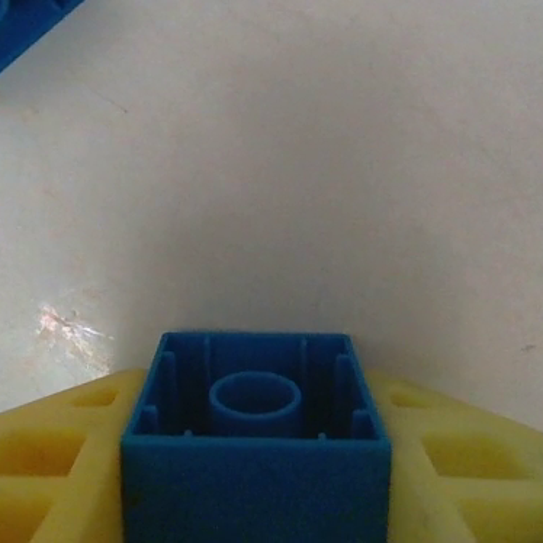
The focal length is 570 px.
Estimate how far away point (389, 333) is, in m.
0.094
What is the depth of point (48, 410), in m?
0.076
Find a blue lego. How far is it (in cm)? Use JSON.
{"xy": [256, 440], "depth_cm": 6.7}
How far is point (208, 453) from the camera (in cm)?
6.6
